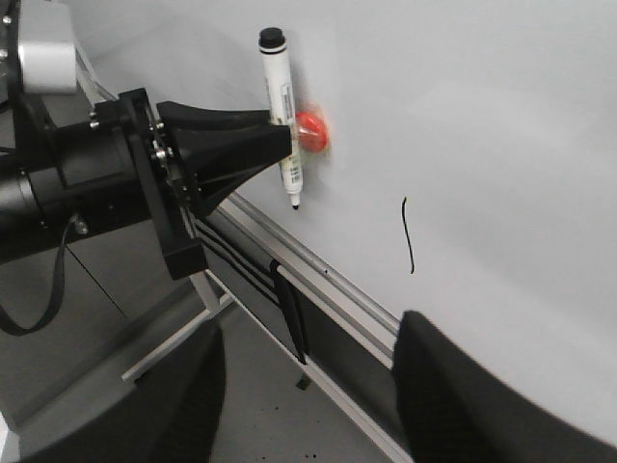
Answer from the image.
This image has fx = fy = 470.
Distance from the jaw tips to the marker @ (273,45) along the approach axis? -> Around 16.7 centimetres to go.
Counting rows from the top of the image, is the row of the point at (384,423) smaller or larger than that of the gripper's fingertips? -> The row number is larger for the point at (384,423).
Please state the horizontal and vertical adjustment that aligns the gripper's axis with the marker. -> 1.9 centimetres left and 7.0 centimetres up, then it's aligned.
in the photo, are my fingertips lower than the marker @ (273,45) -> Yes.
